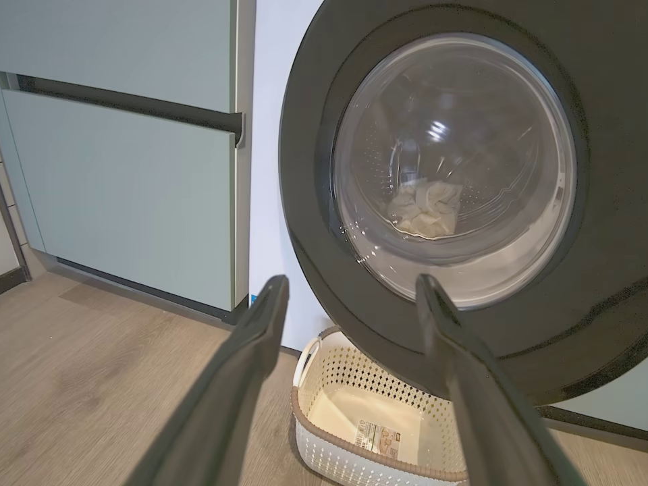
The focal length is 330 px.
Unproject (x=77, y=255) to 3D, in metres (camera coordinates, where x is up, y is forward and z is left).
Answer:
(-0.030, 0.831, 0.592)

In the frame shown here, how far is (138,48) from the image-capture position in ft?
1.72

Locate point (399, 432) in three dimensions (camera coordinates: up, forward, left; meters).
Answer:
(-0.352, 0.605, -0.141)

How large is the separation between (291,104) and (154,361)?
1.993 feet

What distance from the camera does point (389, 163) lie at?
49.9 cm

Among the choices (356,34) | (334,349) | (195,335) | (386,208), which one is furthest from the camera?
(195,335)

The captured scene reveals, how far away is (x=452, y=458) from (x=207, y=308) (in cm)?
58.3

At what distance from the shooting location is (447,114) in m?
0.44

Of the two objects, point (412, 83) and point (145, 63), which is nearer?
point (412, 83)

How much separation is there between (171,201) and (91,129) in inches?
7.76

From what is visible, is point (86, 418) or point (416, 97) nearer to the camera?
point (416, 97)

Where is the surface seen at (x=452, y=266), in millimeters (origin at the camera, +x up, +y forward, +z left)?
(-39, 513, -206)

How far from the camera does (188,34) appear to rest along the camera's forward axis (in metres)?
0.49

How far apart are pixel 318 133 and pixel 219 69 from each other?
0.18 metres

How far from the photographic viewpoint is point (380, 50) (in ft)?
1.33

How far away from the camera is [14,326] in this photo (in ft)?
2.60

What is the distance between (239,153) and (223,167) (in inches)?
1.61

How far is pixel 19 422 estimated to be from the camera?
1.969ft

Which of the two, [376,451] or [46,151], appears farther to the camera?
[46,151]

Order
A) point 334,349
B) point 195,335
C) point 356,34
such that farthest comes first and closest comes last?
point 195,335
point 334,349
point 356,34

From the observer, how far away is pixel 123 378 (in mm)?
692

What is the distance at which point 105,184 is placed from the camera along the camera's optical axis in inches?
27.06

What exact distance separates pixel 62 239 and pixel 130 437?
50.5cm
